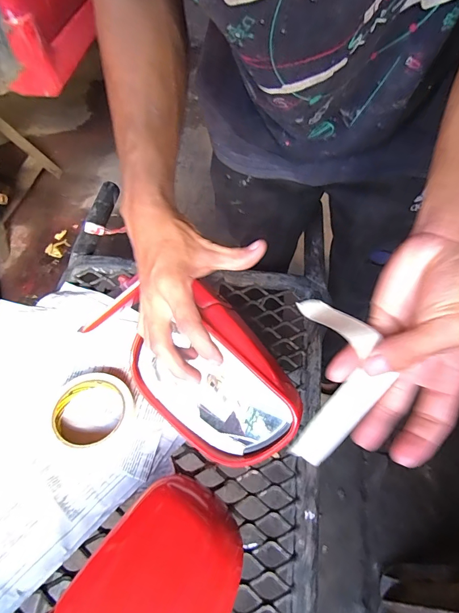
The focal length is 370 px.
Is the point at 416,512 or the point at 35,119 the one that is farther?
the point at 35,119

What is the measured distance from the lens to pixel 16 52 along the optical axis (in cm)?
93.1

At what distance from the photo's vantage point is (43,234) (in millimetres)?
1384

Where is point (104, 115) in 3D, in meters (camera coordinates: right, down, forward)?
(-0.599, -0.912, 1.862)

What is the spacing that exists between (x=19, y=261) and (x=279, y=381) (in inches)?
48.67

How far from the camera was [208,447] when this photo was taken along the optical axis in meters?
0.383

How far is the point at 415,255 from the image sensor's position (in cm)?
21.4

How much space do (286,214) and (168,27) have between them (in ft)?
0.958

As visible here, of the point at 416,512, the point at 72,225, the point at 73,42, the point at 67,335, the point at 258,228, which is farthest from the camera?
the point at 72,225

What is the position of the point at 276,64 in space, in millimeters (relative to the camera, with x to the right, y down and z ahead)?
(37, -185, 296)

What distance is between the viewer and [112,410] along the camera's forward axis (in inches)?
17.29

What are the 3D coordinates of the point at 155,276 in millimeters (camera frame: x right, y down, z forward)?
(-56, -22, 286)

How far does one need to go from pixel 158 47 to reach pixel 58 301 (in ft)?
1.138

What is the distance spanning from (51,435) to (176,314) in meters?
0.269

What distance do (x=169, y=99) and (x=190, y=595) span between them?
40.8 centimetres

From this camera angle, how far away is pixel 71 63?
43.01 inches

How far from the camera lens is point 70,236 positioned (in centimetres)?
136.3

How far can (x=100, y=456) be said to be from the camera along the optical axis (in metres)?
0.411

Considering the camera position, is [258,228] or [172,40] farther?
[258,228]

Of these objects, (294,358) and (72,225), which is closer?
(294,358)

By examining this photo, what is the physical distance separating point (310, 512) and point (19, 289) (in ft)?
3.876

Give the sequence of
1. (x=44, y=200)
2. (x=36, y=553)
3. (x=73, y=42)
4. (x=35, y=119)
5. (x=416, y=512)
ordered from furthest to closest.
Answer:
(x=35, y=119) > (x=44, y=200) > (x=73, y=42) > (x=416, y=512) > (x=36, y=553)

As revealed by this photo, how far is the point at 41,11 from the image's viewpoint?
37.46 inches
